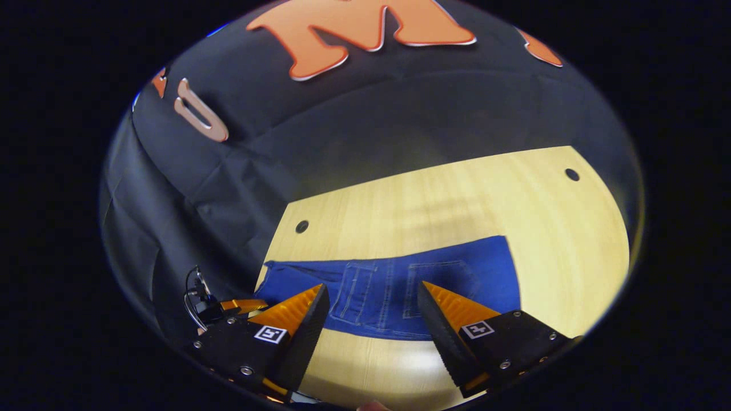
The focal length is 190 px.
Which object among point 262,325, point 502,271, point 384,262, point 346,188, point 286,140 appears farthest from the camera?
point 346,188

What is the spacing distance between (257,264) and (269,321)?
0.945 metres

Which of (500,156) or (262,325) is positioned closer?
(262,325)

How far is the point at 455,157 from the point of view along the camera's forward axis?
0.432 meters

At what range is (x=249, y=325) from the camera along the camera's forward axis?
64 millimetres

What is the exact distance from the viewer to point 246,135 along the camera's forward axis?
371 mm

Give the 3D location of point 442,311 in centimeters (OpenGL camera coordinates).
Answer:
(4.7, -7.2, -9.2)

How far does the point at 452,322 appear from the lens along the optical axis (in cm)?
7.8

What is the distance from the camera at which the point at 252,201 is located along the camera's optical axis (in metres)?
0.594

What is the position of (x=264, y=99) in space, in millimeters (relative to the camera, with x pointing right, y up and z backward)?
(-219, 271, -280)

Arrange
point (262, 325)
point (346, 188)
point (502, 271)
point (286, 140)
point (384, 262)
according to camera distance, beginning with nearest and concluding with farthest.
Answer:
point (262, 325) → point (502, 271) → point (384, 262) → point (286, 140) → point (346, 188)

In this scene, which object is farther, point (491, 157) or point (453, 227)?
point (491, 157)

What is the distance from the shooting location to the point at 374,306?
27.0cm

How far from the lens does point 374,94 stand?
0.946 ft

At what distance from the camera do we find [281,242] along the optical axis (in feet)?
1.750

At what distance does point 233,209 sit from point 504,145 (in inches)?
37.68

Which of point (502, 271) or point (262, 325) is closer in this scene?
point (262, 325)

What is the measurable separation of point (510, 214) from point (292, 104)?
0.526 meters

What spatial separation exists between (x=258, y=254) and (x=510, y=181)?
1.047 metres

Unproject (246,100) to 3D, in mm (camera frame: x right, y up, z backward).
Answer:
(-269, 279, -274)

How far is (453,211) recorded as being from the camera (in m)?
0.370

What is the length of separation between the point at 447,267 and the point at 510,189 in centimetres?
26.8

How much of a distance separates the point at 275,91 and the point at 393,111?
25.3 cm
